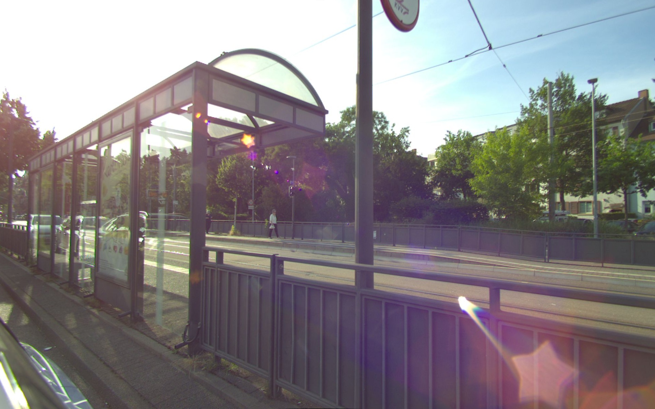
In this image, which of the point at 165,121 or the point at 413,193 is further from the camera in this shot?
the point at 413,193

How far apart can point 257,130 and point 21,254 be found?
823 centimetres

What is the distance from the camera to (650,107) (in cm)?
4133

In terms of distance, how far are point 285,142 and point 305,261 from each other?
7.42 meters

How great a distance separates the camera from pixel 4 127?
1353 centimetres

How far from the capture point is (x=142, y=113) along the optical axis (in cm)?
386

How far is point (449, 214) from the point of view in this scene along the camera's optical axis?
2376 centimetres

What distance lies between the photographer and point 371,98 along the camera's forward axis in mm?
1952

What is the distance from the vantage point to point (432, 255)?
35.9ft

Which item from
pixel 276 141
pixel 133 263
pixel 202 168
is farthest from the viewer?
pixel 133 263

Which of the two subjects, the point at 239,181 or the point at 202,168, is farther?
the point at 239,181

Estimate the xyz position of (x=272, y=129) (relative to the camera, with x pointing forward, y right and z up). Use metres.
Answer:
(5.13, -0.75, 1.08)

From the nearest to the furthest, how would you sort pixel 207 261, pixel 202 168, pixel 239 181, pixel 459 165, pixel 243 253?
pixel 202 168
pixel 207 261
pixel 243 253
pixel 239 181
pixel 459 165

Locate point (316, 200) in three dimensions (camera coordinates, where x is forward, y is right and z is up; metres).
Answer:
(35.56, -0.62, 0.32)

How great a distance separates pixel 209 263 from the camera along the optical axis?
11.2 meters

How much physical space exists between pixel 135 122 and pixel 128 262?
20.1 feet

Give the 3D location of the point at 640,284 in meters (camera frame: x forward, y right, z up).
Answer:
(7.61, 7.11, -1.76)

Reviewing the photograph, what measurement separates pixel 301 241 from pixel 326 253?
4425 mm

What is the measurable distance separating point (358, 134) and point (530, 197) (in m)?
23.0

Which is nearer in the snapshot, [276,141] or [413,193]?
[276,141]

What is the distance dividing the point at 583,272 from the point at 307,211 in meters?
26.2

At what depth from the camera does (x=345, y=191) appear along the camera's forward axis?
34.1 m

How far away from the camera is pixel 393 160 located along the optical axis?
3256 cm
